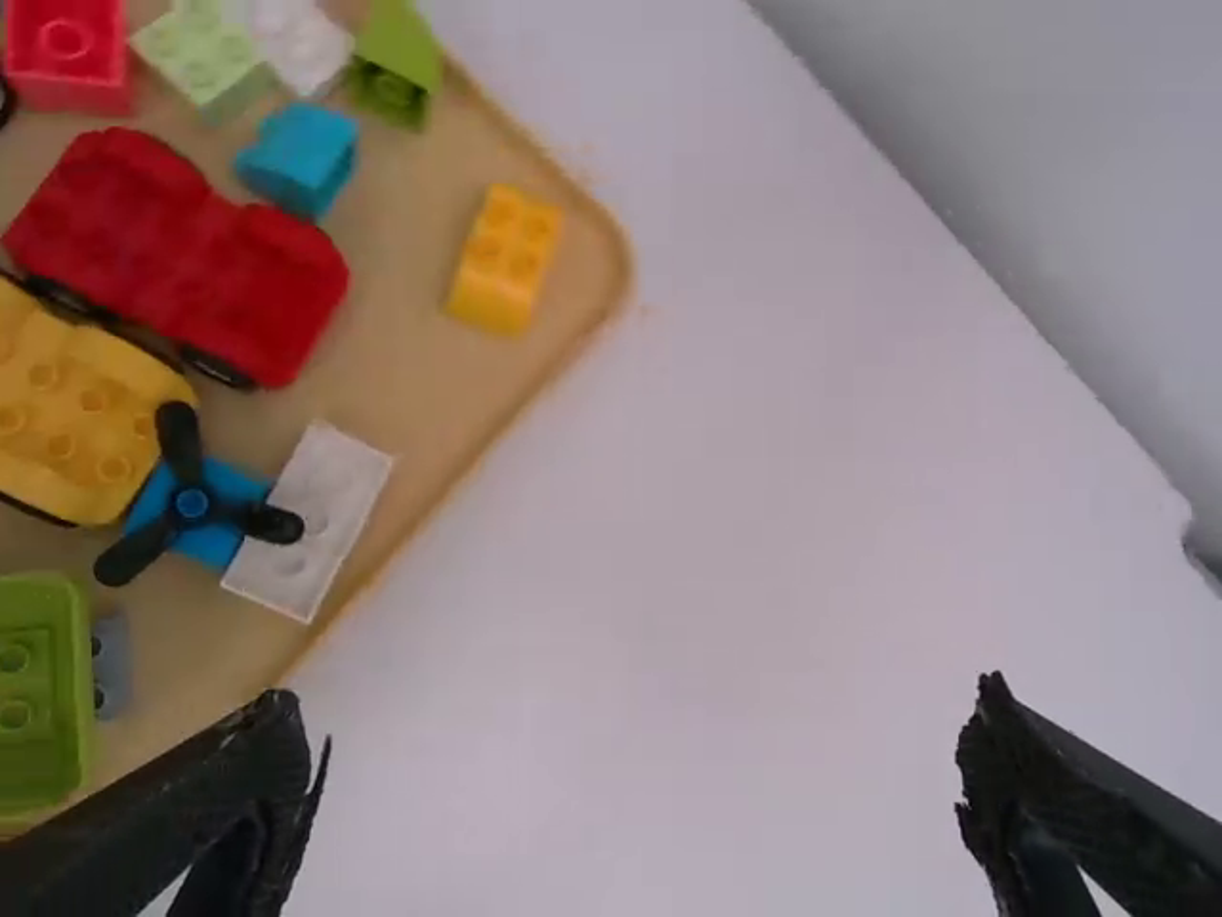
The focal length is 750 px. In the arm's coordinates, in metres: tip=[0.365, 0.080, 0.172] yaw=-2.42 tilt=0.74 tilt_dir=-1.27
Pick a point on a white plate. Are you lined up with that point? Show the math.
White plate: at (321, 514)
Spot straight below the gripper: (442, 662)
Gap right in the picture ≈ -0.046 m
Gap up in the picture ≈ 0.051 m
Picture right, in the arm's axes = (cos(yaw), sin(yaw)) = (cos(-2.42), sin(-2.42)) = (-0.751, -0.661)
Picture up, in the arm's axes = (-sin(yaw), cos(yaw)) = (0.661, -0.751)
Move = gap right × picture right + gap up × picture up = -0.046 × (-0.751, -0.661) + 0.051 × (0.661, -0.751) = (0.068, -0.008) m
Target = tip + move = (0.365, 0.080) + (0.068, -0.008) = (0.433, 0.072) m
Length of the move = √(0.068² + (-0.008)²) = 0.068 m
Lined up (within 0.02 m)? 0.068 ≥ 0.02, so no
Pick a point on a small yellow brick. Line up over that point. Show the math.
Small yellow brick: at (501, 262)
Spot straight below the gripper: (442, 662)
Gap right in the picture ≈ 0.012 m
Gap up in the picture ≈ 0.152 m
Picture right, in the arm's axes = (cos(yaw), sin(yaw)) = (cos(-2.42), sin(-2.42)) = (-0.751, -0.661)
Picture up, in the arm's axes = (-sin(yaw), cos(yaw)) = (0.661, -0.751)
Move = gap right × picture right + gap up × picture up = 0.012 × (-0.751, -0.661) + 0.152 × (0.661, -0.751) = (0.091, -0.122) m
Target = tip + move = (0.365, 0.080) + (0.091, -0.122) = (0.456, -0.042) m
Length of the move = √(0.091² + (-0.122)²) = 0.152 m
Lined up already (within 0.02 m)? 0.152 ≥ 0.02, so no
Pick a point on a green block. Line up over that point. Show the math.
Green block: at (33, 698)
Spot straight below the gripper: (442, 662)
Gap right in the picture ≈ -0.119 m
Gap up in the picture ≈ -0.007 m
Picture right, in the arm's axes = (cos(yaw), sin(yaw)) = (cos(-2.42), sin(-2.42)) = (-0.751, -0.661)
Picture up, in the arm's axes = (-sin(yaw), cos(yaw)) = (0.661, -0.751)
Move = gap right × picture right + gap up × picture up = -0.119 × (-0.751, -0.661) + (-0.007) × (0.661, -0.751) = (0.085, 0.084) m
Target = tip + move = (0.365, 0.080) + (0.085, 0.084) = (0.450, 0.164) m
Length of the move = √(0.085² + 0.084²) = 0.120 m
Lined up already (within 0.02 m)? 0.120 ≥ 0.02, so no
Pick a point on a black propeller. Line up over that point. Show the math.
Black propeller: at (191, 503)
Spot straight below the gripper: (442, 662)
Gap right in the picture ≈ -0.084 m
Gap up in the picture ≈ 0.051 m
Picture right, in the arm's axes = (cos(yaw), sin(yaw)) = (cos(-2.42), sin(-2.42)) = (-0.751, -0.661)
Picture up, in the arm's axes = (-sin(yaw), cos(yaw)) = (0.661, -0.751)
Move = gap right × picture right + gap up × picture up = -0.084 × (-0.751, -0.661) + 0.051 × (0.661, -0.751) = (0.097, 0.017) m
Target = tip + move = (0.365, 0.080) + (0.097, 0.017) = (0.462, 0.097) m
Length of the move = √(0.097² + 0.017²) = 0.098 m
Lined up already (within 0.02 m)? 0.098 ≥ 0.02, so no
